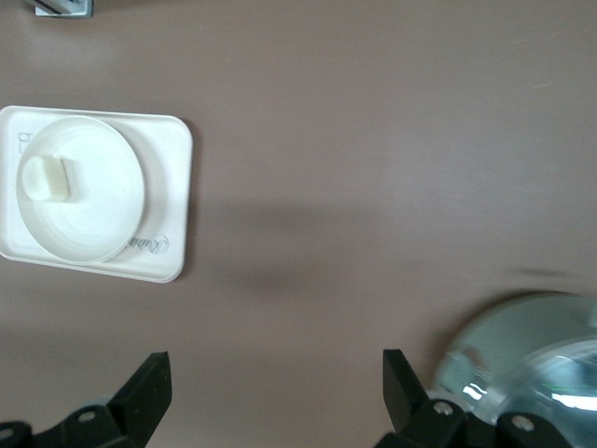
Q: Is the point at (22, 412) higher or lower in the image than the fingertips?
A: lower
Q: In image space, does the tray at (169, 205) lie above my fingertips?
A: yes
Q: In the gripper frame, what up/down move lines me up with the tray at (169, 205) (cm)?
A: 4.9 up
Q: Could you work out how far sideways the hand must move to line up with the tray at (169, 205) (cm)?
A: 16.2 to the left
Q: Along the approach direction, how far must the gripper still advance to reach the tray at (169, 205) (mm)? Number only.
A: 328
